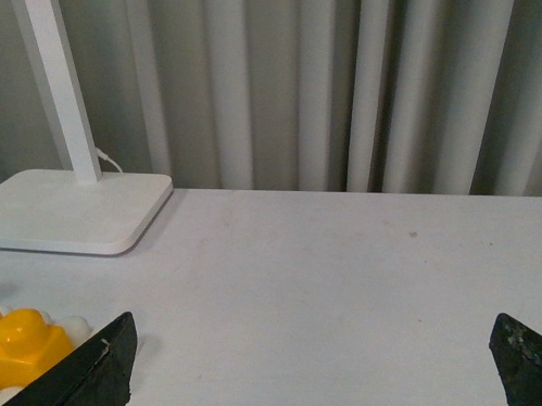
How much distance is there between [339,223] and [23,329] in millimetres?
316

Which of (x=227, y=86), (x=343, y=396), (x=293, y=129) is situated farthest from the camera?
(x=293, y=129)

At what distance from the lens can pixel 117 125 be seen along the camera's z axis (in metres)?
0.592

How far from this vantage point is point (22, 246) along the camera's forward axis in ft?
1.398

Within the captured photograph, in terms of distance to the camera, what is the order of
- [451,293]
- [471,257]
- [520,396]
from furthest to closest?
[471,257]
[451,293]
[520,396]

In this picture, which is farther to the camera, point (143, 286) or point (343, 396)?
point (143, 286)

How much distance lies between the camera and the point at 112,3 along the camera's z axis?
519 millimetres

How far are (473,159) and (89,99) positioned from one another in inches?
19.37

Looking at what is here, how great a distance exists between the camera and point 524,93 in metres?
0.497

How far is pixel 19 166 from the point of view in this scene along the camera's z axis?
0.633 meters

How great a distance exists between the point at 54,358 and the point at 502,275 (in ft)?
1.195

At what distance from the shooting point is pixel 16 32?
544 mm

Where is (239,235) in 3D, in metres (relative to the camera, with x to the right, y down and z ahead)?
(-0.033, 0.034, 0.454)

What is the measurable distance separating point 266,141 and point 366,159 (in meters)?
0.132

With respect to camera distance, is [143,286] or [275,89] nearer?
[143,286]

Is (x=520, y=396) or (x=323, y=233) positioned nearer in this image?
(x=520, y=396)

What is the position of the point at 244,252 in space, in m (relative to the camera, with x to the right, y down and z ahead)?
(-0.026, 0.049, 0.425)

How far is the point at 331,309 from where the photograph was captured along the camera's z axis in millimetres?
348

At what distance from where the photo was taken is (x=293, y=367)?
0.974ft

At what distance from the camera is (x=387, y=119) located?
0.543 meters

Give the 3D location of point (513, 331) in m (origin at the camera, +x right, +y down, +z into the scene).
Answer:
(0.052, 0.028, 0.091)

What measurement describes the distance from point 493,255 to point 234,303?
9.87 inches

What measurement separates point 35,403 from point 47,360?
22.1 centimetres
